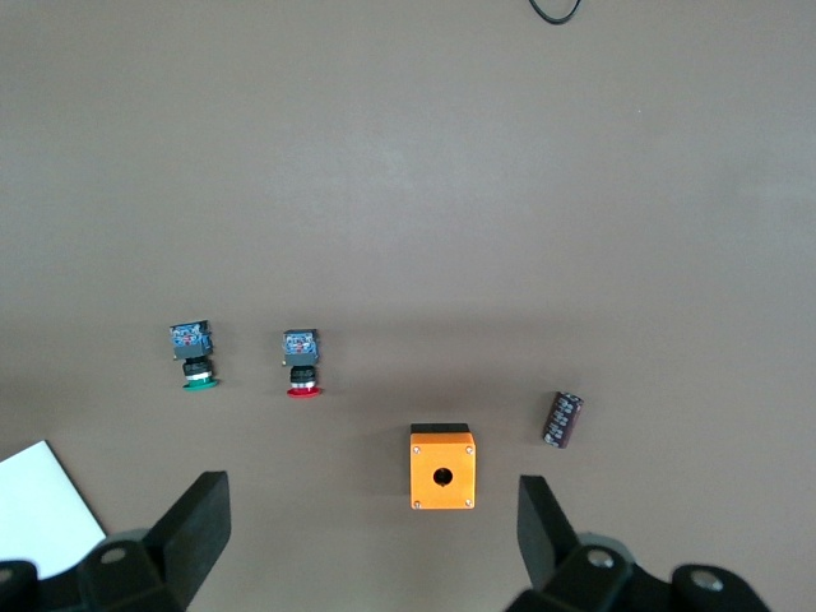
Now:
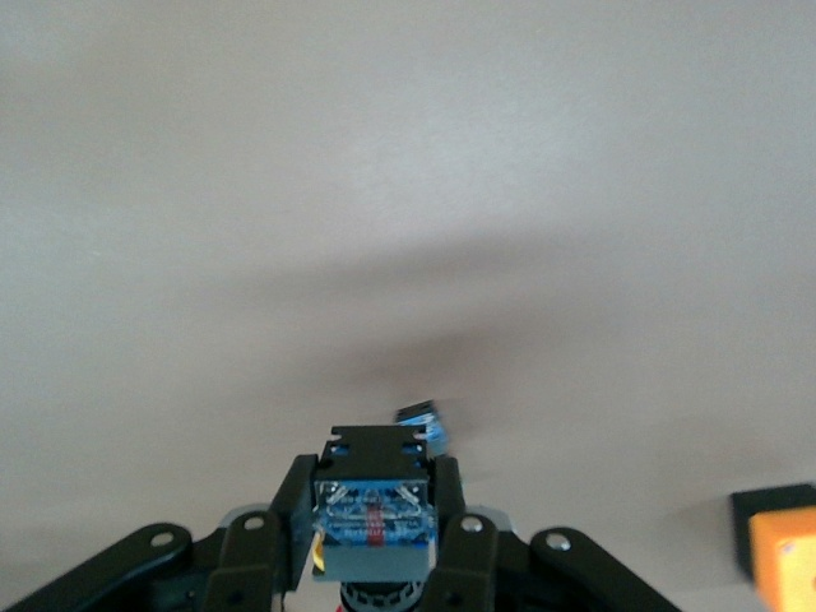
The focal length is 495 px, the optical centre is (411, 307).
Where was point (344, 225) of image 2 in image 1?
[162, 181]
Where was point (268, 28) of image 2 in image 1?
[129, 36]
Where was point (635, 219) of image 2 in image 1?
[360, 215]
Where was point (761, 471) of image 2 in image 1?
[432, 409]
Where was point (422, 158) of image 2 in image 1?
[222, 146]
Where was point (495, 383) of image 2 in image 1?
[253, 314]
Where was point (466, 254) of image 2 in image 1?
[243, 217]
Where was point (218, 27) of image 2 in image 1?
[93, 27]
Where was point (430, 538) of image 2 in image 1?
moved
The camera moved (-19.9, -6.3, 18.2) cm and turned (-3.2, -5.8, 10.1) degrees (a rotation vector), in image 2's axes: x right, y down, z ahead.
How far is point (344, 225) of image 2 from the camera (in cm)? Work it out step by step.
Same point in image 1: (162, 181)
Lens distortion: small
Corrected for the turn = (162, 181) rotated by (3.2, 5.8, -10.1) degrees = (199, 198)
Parallax in x = 199 - 344 = -145 px
Pixels from centre = 199 - 411 = -212 px
Depth = (focal length · move right - pixels from centre · move ahead) / parallax = (495 · (-19.9) - (-212) · 18.2) / (-145) = (-9850.5 - (-3858.4)) / (-145) = -5992.1 / (-145) = 41.3 cm
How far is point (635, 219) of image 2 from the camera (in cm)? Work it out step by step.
Same point in image 1: (360, 215)
Lens distortion: small
Corrected for the turn = (360, 215) rotated by (3.2, 5.8, -10.1) degrees = (392, 193)
Parallax in x = 392 - 635 = -243 px
Pixels from centre = 392 - 411 = -19 px
Depth = (focal length · move right - pixels from centre · move ahead) / parallax = (495 · (-19.9) - (-19) · 18.2) / (-243) = (-9850.5 - (-345.8)) / (-243) = -9504.7 / (-243) = 39.1 cm
